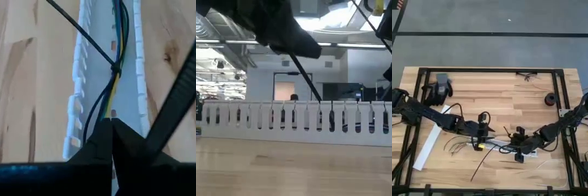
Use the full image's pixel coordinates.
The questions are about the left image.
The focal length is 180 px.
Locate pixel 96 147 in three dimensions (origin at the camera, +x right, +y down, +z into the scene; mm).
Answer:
(-1, 19, 68)

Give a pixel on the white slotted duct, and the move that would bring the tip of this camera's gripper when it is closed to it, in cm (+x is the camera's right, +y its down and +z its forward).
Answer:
(80, 82), offset (-2.8, -3.4, 6.1)

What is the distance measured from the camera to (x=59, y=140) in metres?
0.158

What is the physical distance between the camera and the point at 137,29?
0.615ft

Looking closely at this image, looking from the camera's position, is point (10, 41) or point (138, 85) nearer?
point (138, 85)

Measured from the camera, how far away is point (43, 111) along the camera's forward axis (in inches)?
6.77

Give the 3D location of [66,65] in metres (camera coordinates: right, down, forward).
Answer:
(-0.033, -0.035, 0.189)

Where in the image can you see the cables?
[120, 43]

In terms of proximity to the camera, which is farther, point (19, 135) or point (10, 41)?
point (10, 41)

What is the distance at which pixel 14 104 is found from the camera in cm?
18.1

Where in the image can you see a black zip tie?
(114, 68)

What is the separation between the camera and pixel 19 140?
0.164 metres

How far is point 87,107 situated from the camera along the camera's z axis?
164 mm

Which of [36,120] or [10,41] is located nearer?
[36,120]

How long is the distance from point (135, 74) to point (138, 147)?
0.110 metres

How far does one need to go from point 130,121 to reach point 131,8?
0.429ft

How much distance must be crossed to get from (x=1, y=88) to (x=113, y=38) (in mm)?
133

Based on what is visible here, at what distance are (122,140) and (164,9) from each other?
0.175 m

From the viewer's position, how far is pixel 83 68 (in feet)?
0.592

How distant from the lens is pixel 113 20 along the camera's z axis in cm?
20.0
